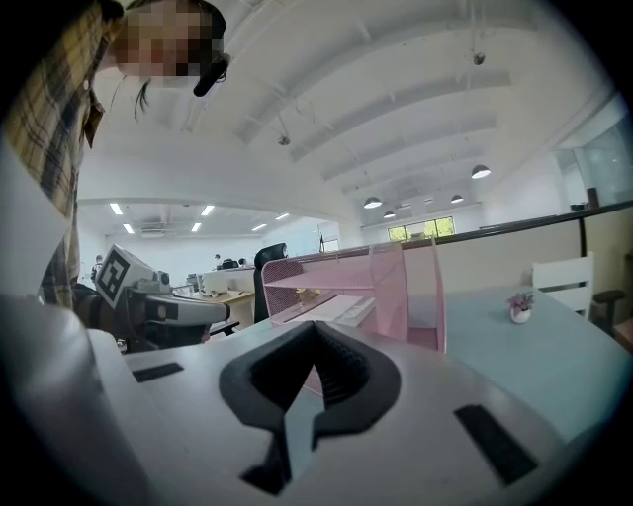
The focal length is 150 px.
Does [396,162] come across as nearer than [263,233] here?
Yes

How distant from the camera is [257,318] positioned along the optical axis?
1028 mm

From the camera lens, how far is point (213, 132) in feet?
6.604

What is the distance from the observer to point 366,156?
11.869ft

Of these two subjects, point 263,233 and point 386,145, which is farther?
point 263,233

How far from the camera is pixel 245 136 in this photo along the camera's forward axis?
2.490 metres

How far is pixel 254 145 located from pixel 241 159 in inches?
18.17

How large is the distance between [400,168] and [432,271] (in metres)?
4.655

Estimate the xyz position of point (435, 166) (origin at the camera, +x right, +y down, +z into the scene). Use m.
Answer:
(3.537, -2.430, 3.401)

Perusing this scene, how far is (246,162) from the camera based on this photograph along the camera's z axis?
8.720 ft

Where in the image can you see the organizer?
[402,287]

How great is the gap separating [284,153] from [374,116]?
2172 mm

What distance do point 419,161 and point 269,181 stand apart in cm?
423.7

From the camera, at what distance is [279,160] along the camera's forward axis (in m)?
3.264

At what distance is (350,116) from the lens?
7.995 feet

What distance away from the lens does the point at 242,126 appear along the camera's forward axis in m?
2.192

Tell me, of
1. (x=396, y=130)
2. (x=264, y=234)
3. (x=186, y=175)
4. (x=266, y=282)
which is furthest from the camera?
(x=264, y=234)

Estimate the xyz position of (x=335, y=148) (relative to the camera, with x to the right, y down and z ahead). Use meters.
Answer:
(0.481, -2.490, 3.313)
